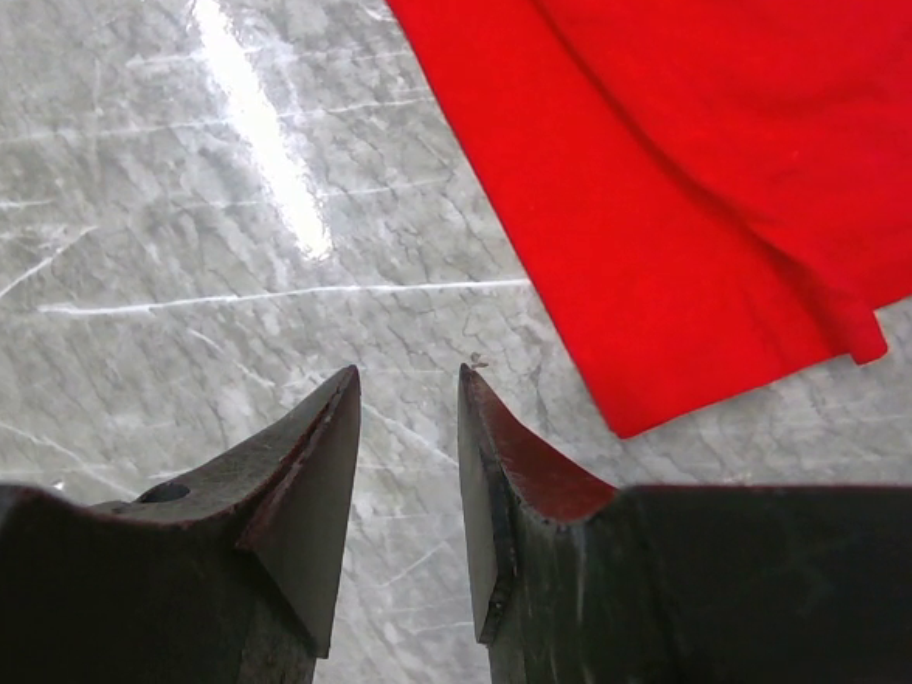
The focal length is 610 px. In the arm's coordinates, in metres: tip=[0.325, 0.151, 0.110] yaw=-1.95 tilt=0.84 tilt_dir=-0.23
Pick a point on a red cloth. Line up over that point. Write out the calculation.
Red cloth: pixel (680, 114)
Going straight down, the gripper lands at: (459, 342)
Error right in the picture ≈ 0.084 m
Error up in the picture ≈ 0.086 m
Picture right, in the arm's axes = (cos(yaw), sin(yaw)) = (cos(-1.95), sin(-1.95)) = (-0.370, -0.929)
Picture up, in the arm's axes = (-sin(yaw), cos(yaw)) = (0.929, -0.370)
Move = error right × picture right + error up × picture up = 0.084 × (-0.370, -0.929) + 0.086 × (0.929, -0.370) = (0.049, -0.110) m
New position = tip + move = (0.325, 0.151) + (0.049, -0.110) = (0.374, 0.041) m
Distance to move = √(0.049² + (-0.110)²) = 0.120 m
Lined up already (within 0.02 m)? 0.120 ≥ 0.02, so no
